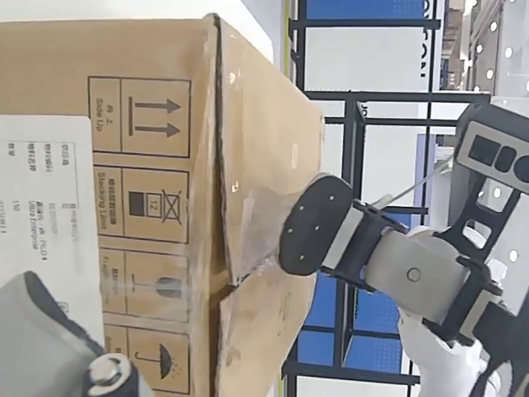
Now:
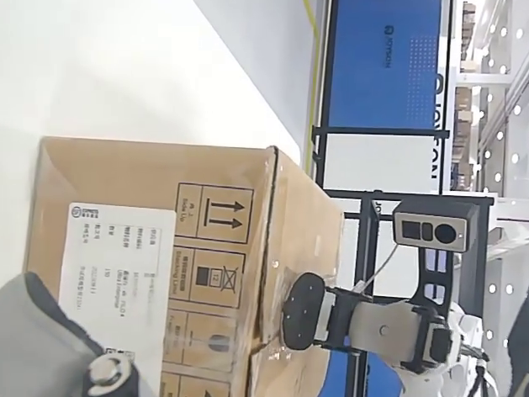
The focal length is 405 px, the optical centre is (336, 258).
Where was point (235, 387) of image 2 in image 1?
[195, 338]
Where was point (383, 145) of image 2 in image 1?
[366, 40]
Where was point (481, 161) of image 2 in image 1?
[473, 56]
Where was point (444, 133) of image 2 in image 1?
[434, 23]
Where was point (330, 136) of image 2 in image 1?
[308, 31]
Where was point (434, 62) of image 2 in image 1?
out of view
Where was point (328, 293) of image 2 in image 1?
moved
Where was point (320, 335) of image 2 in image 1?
moved
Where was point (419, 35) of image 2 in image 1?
out of view
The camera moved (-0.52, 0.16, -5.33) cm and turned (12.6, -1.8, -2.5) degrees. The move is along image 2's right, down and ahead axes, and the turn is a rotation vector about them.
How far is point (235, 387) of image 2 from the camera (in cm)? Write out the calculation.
In image 1: (195, 338)
Lens distortion: small
Corrected for the turn = (195, 338) rotated by (-12.6, 1.8, 2.5) degrees = (194, 428)
Parallax in x = 194 − 235 = -41 px
Pixels from centre = 194 − 336 = -142 px
Depth = (focal length × move right − pixels from centre × move ahead) / parallax = (405 × (-0.52) − (-142) × (-5.33)) / (-41) = (-210.6 − 756.86) / (-41) = -967.46 / (-41) = 23.6 cm
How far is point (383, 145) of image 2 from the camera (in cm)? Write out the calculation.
In image 1: (366, 40)
Lens distortion: small
Corrected for the turn = (366, 40) rotated by (-12.6, 1.8, 2.5) degrees = (383, 145)
Parallax in x = 383 − 383 = 0 px, too small to triangulate
Depth ≈ 329.0 cm
